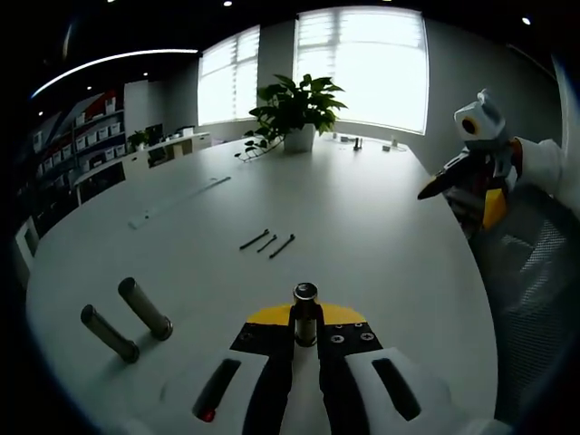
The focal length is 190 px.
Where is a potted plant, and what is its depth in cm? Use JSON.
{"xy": [299, 109], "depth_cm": 68.0}
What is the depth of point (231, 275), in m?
0.20
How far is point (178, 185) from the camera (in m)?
0.45
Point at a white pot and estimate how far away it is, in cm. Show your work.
Position in the image: (299, 140)
Edge pixels: (285, 138), (314, 138)
Size in the image = 314 − 285 = 29 px
Real size ≈ 12.0 cm
Distance from the camera = focal length × real size / size in the image = 190 × 12.0 / 29 = 78.6 cm
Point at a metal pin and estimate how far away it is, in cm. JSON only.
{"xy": [159, 325], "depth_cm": 11.5}
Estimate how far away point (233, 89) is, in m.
2.60
